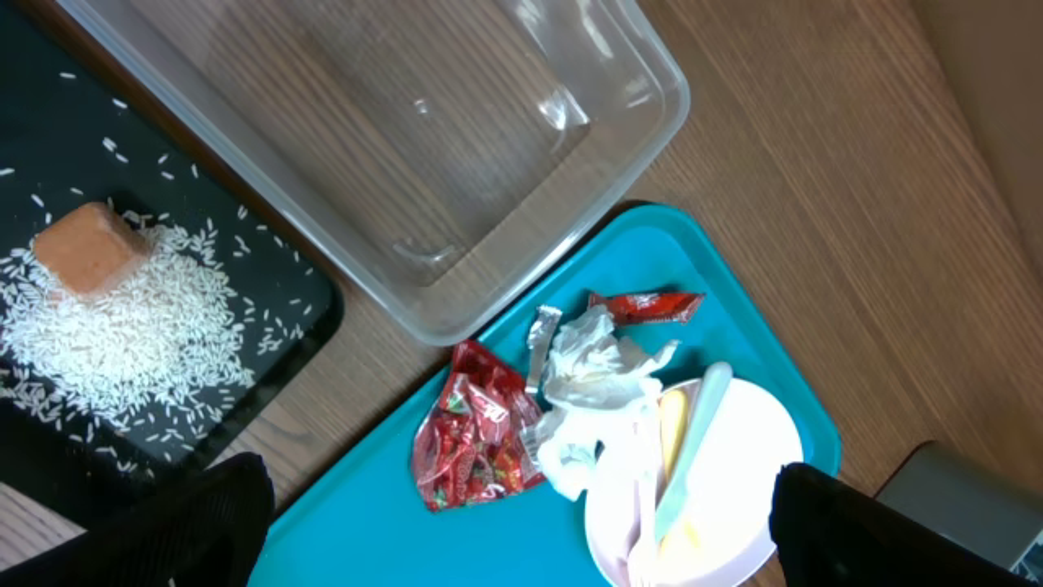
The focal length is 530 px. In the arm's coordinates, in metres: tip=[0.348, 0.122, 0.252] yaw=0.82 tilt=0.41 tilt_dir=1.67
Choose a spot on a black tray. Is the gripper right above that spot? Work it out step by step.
Black tray: pixel (59, 111)
Going straight down, the gripper lands at: (424, 311)
Offset right in the image: about -0.180 m
Offset up in the image: about 0.099 m
Image right, in the arm's axes = (cos(yaw), sin(yaw)) = (cos(0.82), sin(0.82)) = (0.682, 0.731)
Image up, in the arm's axes = (-sin(yaw), cos(yaw)) = (-0.731, 0.682)
Move = offset right * image right + offset up * image up = -0.180 * (0.682, 0.731) + 0.099 * (-0.731, 0.682) = (-0.195, -0.064) m
Target = tip + move = (0.348, 0.122) + (-0.195, -0.064) = (0.153, 0.058) m
Length of the move = sqrt((-0.195)^2 + (-0.064)^2) = 0.205 m
Lined up (within 0.02 m)? 0.205 >= 0.02, so no
